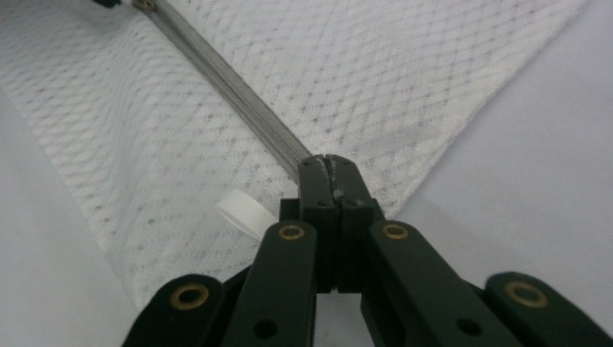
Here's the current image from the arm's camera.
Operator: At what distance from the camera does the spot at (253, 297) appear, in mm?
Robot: ~51 millimeters
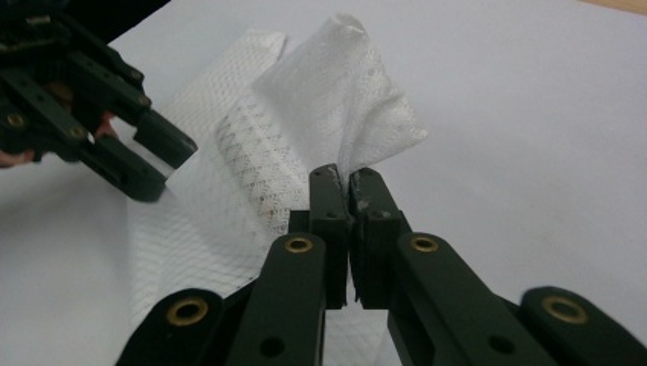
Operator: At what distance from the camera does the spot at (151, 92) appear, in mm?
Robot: ~341 millimeters
